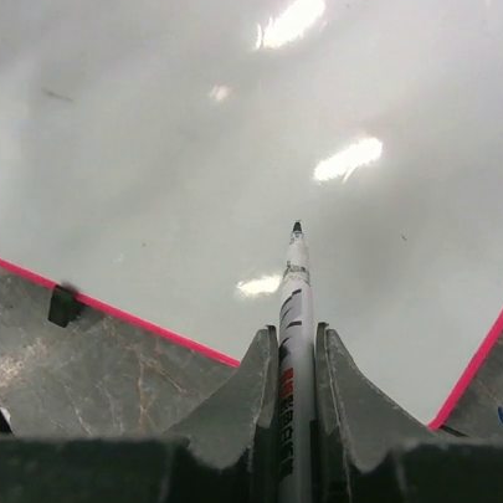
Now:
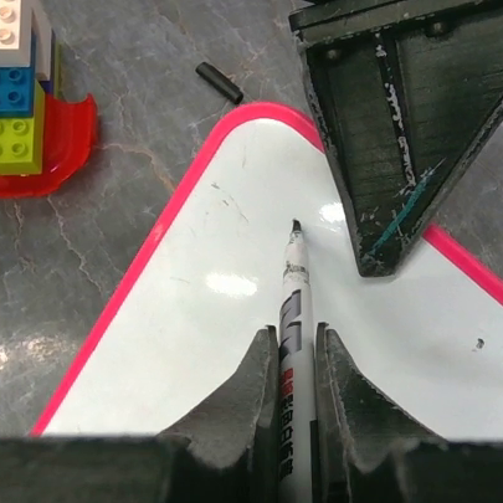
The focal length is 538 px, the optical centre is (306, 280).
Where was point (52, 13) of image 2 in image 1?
out of view
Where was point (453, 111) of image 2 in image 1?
moved
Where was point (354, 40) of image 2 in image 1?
moved
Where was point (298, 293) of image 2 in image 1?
moved
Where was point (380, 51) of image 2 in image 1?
out of view
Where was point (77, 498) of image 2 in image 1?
on the gripper
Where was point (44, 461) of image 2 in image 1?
on the gripper
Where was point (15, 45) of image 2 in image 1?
out of view
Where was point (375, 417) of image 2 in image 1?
on the gripper
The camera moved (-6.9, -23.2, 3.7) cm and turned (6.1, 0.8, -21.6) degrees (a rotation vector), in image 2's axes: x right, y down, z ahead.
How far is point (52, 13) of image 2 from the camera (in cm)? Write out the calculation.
Same point in image 1: out of view, so can't triangulate
Depth by eye ≈ 42.8 cm
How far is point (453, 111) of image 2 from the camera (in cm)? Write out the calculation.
Same point in image 1: it moved, so can't triangulate
Depth by eye ≈ 15.2 cm
